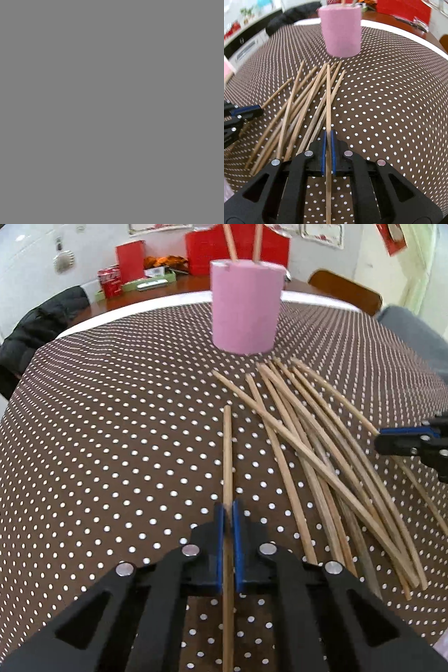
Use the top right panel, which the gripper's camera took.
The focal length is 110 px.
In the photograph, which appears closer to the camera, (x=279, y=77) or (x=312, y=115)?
(x=312, y=115)

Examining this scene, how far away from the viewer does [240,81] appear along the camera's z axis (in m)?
0.225

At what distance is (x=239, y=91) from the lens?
208mm

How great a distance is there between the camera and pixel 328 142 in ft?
0.386

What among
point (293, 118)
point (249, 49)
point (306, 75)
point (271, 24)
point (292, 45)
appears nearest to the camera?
point (293, 118)

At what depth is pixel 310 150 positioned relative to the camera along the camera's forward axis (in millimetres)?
81

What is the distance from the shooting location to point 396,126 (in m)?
0.139

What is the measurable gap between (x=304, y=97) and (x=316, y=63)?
0.291ft

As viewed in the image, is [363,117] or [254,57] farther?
[254,57]

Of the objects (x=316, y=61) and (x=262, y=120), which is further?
(x=316, y=61)

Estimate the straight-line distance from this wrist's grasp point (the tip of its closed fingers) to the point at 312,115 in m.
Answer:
0.044

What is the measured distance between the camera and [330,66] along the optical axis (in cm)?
19.8

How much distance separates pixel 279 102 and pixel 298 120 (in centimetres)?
6.1

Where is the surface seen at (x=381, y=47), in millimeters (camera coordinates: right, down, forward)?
(118, -162, 218)

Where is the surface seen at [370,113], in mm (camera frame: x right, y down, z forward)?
(50, 3, 151)

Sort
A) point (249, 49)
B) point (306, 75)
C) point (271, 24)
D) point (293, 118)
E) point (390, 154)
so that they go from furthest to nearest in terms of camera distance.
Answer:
1. point (249, 49)
2. point (271, 24)
3. point (306, 75)
4. point (293, 118)
5. point (390, 154)

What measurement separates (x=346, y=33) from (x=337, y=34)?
18 mm

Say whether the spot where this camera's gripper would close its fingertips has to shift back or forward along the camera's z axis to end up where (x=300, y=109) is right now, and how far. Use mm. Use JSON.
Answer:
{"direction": "forward", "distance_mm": 26}

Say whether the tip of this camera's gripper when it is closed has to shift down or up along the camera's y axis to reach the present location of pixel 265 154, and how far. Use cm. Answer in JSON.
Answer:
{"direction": "down", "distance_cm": 3.4}

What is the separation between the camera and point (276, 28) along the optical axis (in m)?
0.399

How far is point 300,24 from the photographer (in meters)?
0.357

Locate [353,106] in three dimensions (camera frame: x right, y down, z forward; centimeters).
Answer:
(2.6, -0.8, 15.8)

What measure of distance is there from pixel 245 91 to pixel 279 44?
0.680ft

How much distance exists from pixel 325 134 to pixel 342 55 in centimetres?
17.2

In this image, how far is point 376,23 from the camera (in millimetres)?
297

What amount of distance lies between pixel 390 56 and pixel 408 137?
0.181m

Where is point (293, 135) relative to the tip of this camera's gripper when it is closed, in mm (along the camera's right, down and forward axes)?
(-49, 3, 7)
